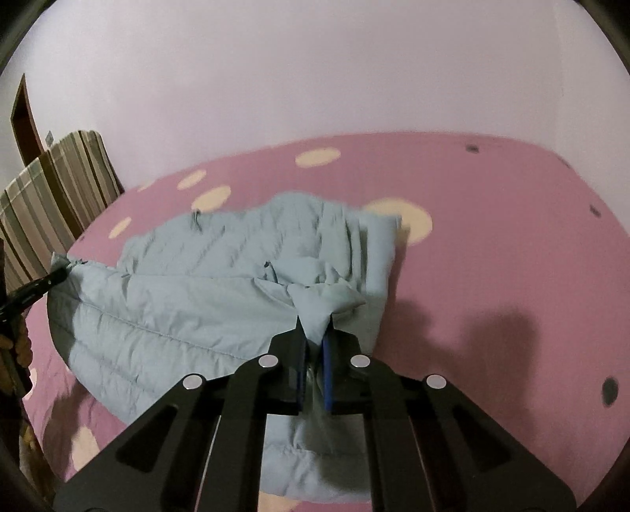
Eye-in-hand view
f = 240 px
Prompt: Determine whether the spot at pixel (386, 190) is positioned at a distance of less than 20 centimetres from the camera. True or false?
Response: False.

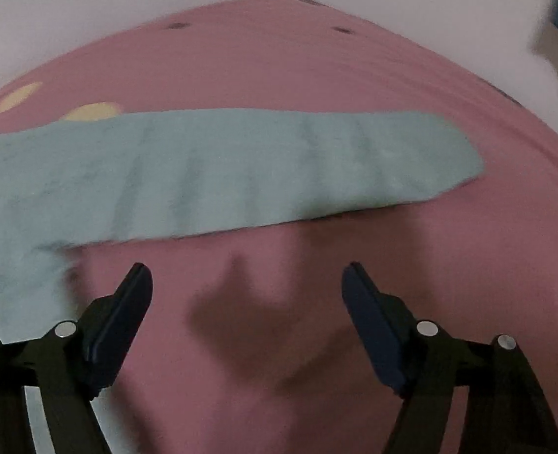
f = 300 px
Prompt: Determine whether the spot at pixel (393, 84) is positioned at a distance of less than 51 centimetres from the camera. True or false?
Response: True.

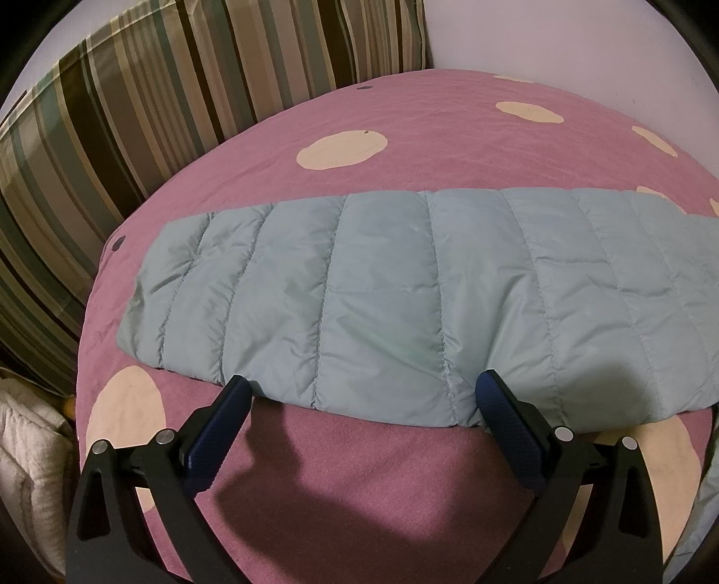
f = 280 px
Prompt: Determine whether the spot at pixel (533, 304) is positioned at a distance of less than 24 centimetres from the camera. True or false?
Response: True.

